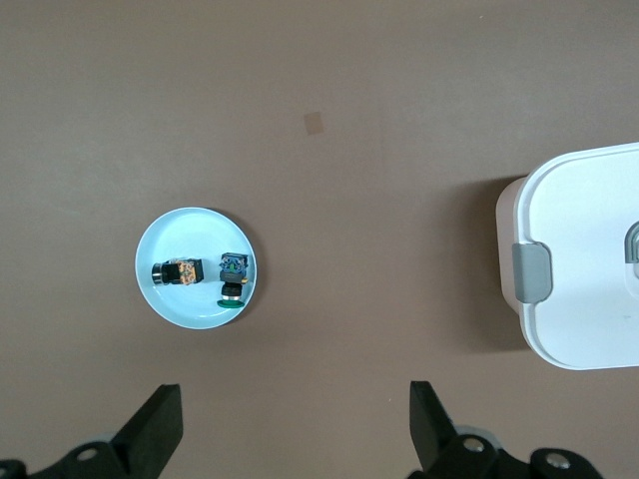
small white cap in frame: no
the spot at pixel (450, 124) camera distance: 535 mm
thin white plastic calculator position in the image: thin white plastic calculator not visible
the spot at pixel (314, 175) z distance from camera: 558 mm
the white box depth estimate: 392 mm
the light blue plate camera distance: 580 mm
